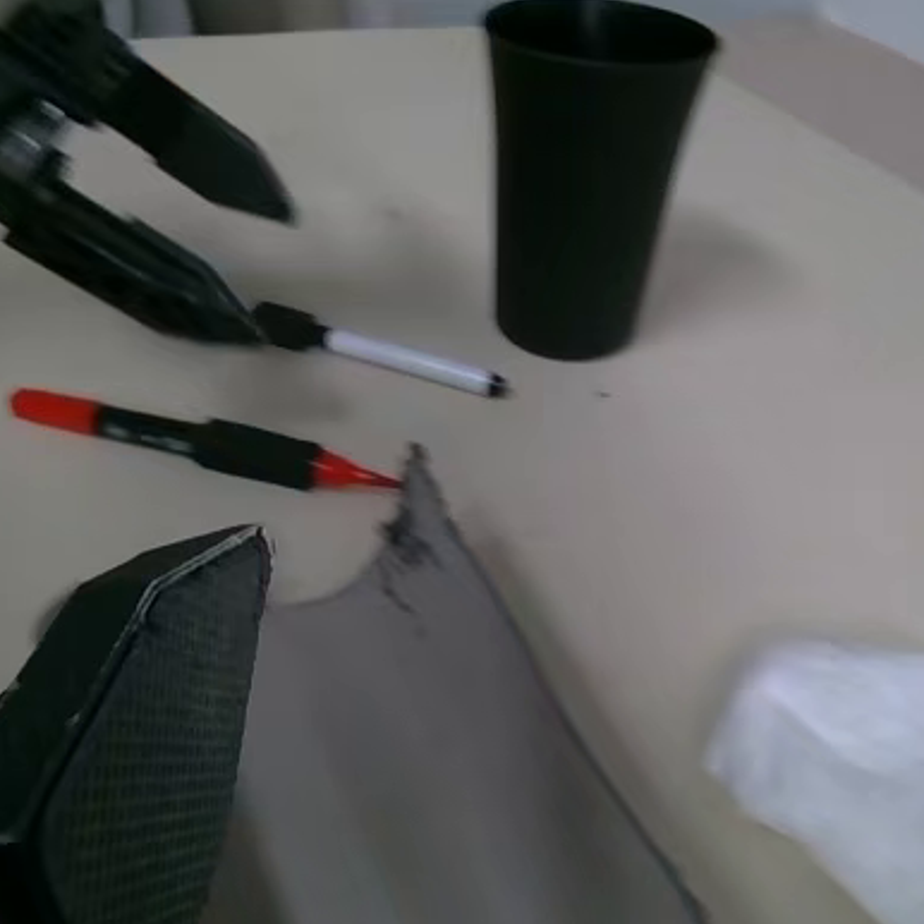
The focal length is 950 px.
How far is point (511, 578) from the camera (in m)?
0.276
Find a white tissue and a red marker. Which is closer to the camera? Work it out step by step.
White tissue: pixel (855, 748), depth ~ 22.4 cm
Red marker: pixel (228, 448), depth ~ 29.4 cm
Compare the depths: 22.4 < 29.4
Answer: white tissue
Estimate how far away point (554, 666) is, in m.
0.252
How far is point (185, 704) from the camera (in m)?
0.076
